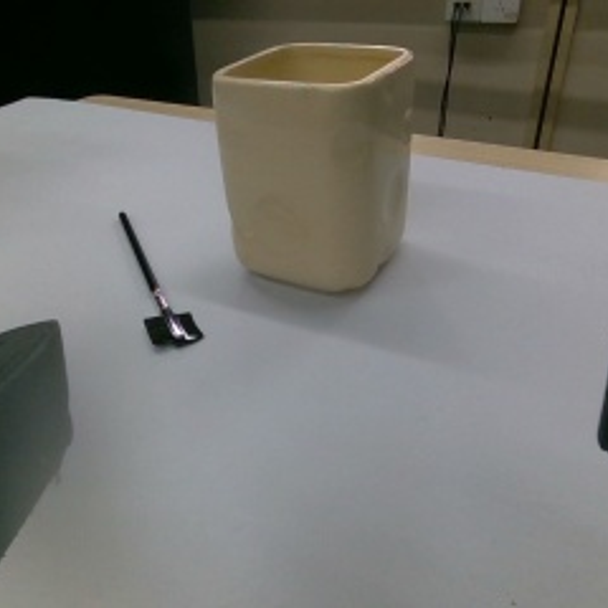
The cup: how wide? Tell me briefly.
The width of the cup is 97 millimeters.
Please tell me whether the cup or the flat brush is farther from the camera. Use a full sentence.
Depth comparison of the cup and the flat brush: the farther is the flat brush.
